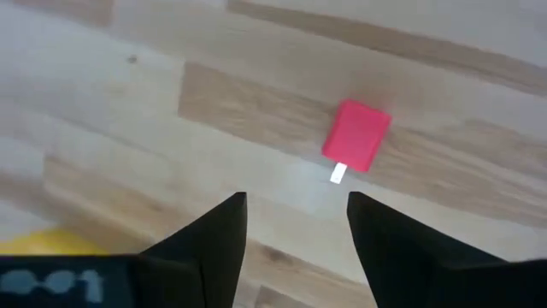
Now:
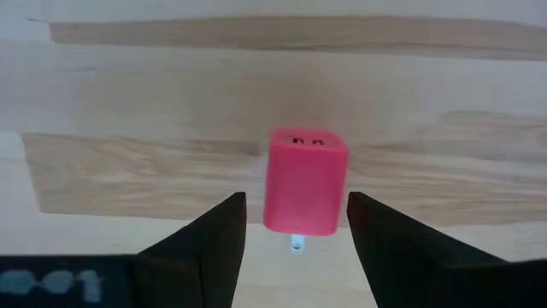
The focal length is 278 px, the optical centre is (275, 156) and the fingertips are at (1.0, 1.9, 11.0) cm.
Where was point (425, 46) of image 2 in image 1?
[467, 68]
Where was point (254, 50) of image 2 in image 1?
[351, 44]
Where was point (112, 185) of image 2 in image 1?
[227, 109]
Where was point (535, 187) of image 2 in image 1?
[528, 196]
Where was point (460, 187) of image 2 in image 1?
[467, 179]
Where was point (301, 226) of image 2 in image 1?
[345, 160]
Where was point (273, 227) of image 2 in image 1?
[327, 155]
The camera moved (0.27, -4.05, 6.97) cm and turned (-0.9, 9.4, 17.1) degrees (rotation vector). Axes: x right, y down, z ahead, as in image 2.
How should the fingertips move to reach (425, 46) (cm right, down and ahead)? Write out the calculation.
In image 1: (467, 68)
Lens distortion: small
Without the rotation = (467, 68) rotated by (0.9, -9.4, -17.1) degrees = (376, 29)
Shift in x = 376 - 425 = -49 px
Pixels from centre = 376 - 275 = 101 px
Depth = (focal length × move right - pixels from centre × move ahead) / shift = (278 × 0.27 - 101 × 6.97) / (-49) = (75.06 - 703.97) / (-49) = -628.91 / (-49) = 12.8 cm
Right of the camera = (x - centre x) × depth / focal length = (425 - 275) × 12.8 / 278 = 6.9 cm
Down from the camera = (y - centre y) × depth / focal length = (46 - 156) × 12.8 / 278 = -5.1 cm
Offset = (right, down, depth) - fingertips = (6.9, -5.1, 12.8) - (1.0, 1.9, 11.0) = (5.9, -7.0, 1.8) cm
Would the fingertips close on that exact spot? no
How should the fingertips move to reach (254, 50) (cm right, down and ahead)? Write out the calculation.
In image 1: (351, 44)
Lens distortion: small, but the shift is too small to rely on once the turn is undone
Estimated depth ≈ 13.2 cm
Right of the camera = (x - centre x) × depth / focal length = (254 - 275) × 13.2 / 278 = -1.0 cm
Down from the camera = (y - centre y) × depth / focal length = (50 - 156) × 13.2 / 278 = -5.0 cm
Offset = (right, down, depth) - fingertips = (-1.0, -5.0, 13.2) - (1.0, 1.9, 11.0) = (-2.0, -6.9, 2.2) cm
Would the fingertips close on that exact spot? no
